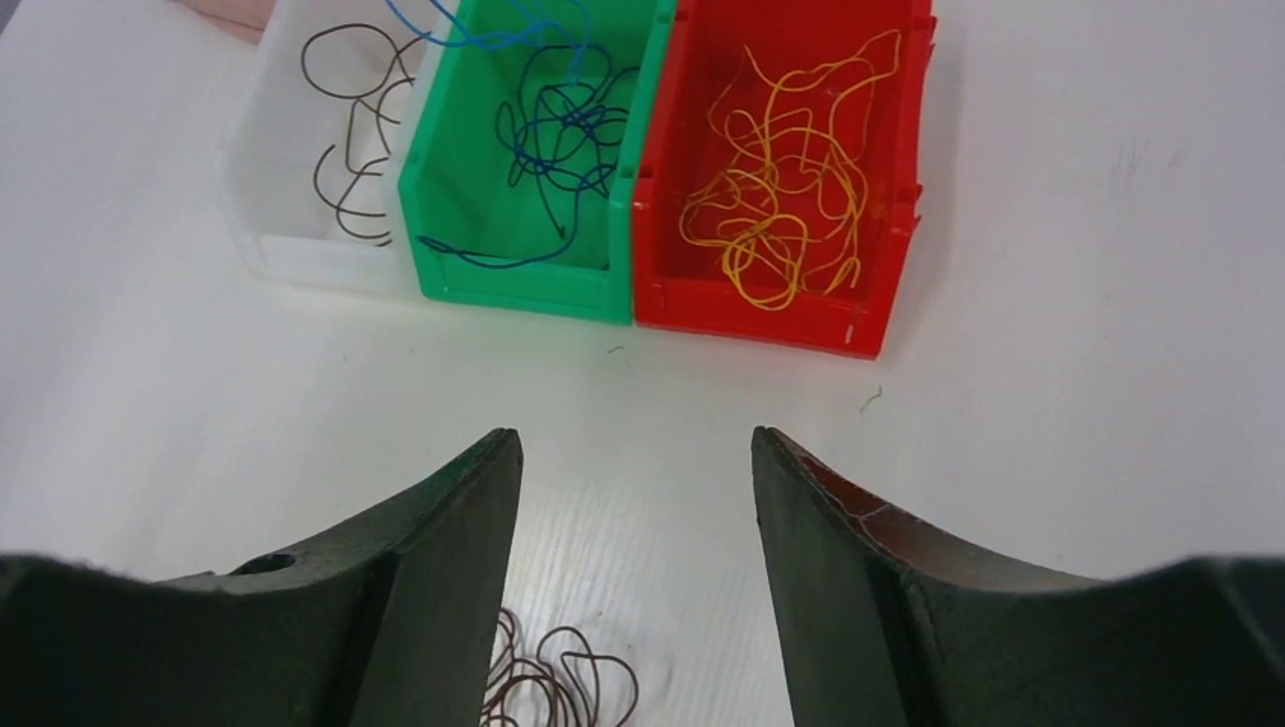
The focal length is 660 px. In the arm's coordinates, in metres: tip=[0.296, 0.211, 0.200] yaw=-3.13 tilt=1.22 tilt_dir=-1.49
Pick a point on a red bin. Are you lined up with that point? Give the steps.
Red bin: pixel (741, 318)
Where the gripper would land, going straight down: (713, 518)
Error right in the image ≈ 0.021 m
Error up in the image ≈ 0.090 m
Image right, in the arm's axes = (cos(yaw), sin(yaw)) = (cos(-3.13), sin(-3.13)) = (-1.000, -0.012)
Image up, in the arm's axes = (-sin(yaw), cos(yaw)) = (0.012, -1.000)
Move = error right × image right + error up × image up = 0.021 × (-1.000, -0.012) + 0.090 × (0.012, -1.000) = (-0.020, -0.090) m
New position = tip + move = (0.296, 0.211) + (-0.020, -0.090) = (0.276, 0.121) m
Distance to move = √((-0.020)² + (-0.090)²) = 0.092 m
Lined up (within 0.02 m)? 0.092 ≥ 0.02, so no
